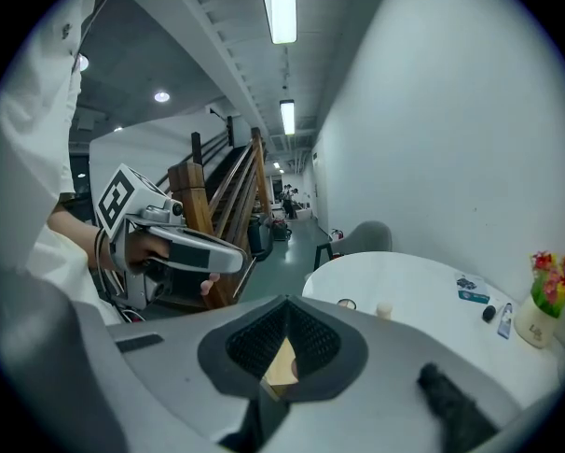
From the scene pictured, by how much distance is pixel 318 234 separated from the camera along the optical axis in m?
3.196

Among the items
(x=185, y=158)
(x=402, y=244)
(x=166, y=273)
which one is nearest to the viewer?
(x=166, y=273)

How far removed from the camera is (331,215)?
7.910ft

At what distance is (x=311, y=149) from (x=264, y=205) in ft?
6.840

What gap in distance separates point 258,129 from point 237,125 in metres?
2.389

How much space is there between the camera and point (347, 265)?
50.3 centimetres

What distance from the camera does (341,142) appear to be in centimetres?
144.7

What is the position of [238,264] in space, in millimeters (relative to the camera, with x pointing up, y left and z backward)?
(-40, 46, -141)

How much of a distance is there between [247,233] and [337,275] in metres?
1.813

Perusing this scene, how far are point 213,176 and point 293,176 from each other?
249.8cm

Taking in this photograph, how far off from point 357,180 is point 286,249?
1765 millimetres

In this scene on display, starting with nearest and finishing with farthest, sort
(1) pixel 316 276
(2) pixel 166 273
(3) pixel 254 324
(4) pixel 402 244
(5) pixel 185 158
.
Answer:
(3) pixel 254 324
(2) pixel 166 273
(1) pixel 316 276
(4) pixel 402 244
(5) pixel 185 158

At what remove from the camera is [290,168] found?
4407 millimetres

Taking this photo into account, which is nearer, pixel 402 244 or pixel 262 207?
pixel 402 244

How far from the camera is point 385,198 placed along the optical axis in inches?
32.02

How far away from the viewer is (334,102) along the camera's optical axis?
4.487 feet

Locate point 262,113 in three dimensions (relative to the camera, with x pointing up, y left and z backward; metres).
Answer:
(2.123, 0.396, -2.223)

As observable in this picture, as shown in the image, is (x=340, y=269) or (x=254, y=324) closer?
(x=254, y=324)

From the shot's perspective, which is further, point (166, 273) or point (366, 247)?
point (366, 247)

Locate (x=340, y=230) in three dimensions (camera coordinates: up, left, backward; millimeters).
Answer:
(-55, -846, -1945)

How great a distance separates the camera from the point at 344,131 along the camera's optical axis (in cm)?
129.7

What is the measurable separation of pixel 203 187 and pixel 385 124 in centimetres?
122.2

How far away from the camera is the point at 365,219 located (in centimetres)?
115.8
